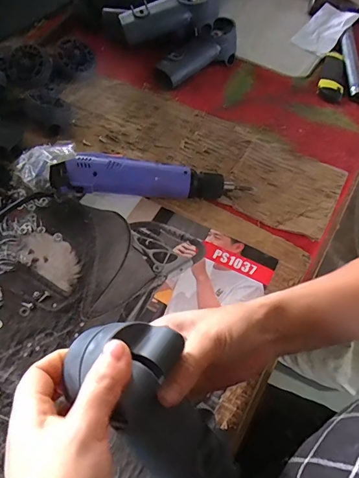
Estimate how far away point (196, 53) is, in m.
0.592
